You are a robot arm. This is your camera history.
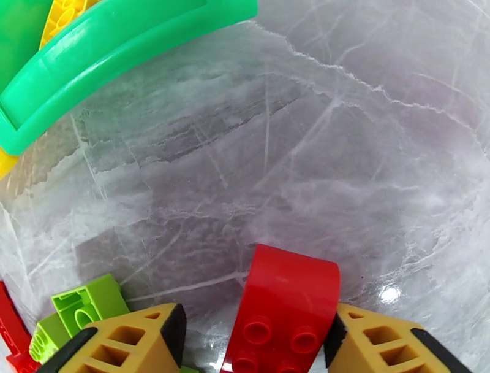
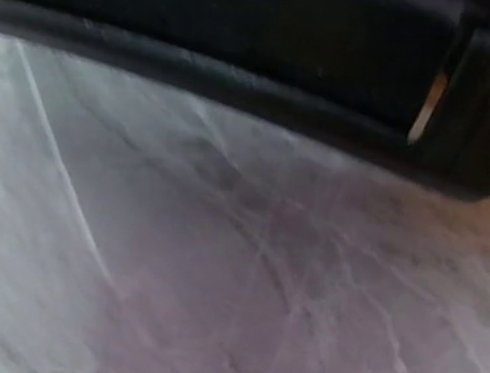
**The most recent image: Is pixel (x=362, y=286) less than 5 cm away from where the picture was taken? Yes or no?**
no

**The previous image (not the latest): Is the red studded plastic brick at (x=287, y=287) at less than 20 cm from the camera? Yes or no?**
yes

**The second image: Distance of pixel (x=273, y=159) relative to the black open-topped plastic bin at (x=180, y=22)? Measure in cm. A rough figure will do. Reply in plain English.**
The actual distance between the black open-topped plastic bin at (x=180, y=22) and pixel (x=273, y=159) is close to 4 cm.

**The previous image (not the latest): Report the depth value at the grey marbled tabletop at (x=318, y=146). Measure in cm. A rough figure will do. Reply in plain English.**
In camera coordinates, the grey marbled tabletop at (x=318, y=146) has a depth of 9 cm.

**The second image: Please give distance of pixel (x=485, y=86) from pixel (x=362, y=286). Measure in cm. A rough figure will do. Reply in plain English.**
In the real scene, pixel (x=485, y=86) and pixel (x=362, y=286) are separated by 5 cm, point to point.

